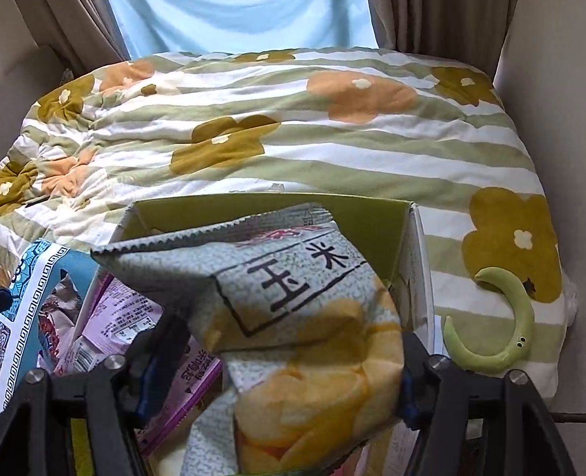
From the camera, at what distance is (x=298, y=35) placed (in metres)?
1.114

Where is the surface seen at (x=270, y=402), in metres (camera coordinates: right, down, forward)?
(-0.005, 0.041, 0.066)

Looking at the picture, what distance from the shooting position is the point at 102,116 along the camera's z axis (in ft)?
2.948

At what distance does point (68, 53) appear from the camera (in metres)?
1.007

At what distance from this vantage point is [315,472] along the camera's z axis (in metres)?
0.066

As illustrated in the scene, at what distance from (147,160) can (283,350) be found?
828 mm

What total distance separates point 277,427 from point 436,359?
53 millimetres

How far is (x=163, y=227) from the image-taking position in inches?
9.85

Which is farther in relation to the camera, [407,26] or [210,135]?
[407,26]

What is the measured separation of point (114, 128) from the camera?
85.2cm

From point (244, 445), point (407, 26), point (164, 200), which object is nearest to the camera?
point (244, 445)

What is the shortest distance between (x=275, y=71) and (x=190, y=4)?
73.1 centimetres

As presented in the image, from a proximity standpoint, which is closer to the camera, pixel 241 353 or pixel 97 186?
pixel 241 353

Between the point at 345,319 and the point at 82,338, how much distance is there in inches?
6.68

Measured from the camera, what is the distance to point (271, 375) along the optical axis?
0.234 ft

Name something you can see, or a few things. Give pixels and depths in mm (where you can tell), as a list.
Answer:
- floral quilt (272, 124): 720 mm
- green crescent toy (522, 318)
- grey-green corn chip bag (297, 323): 76 mm
- box (369, 216): 214 mm

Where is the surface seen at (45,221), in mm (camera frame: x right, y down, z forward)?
(-785, -42, 699)

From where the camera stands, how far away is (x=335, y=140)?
67.0 centimetres
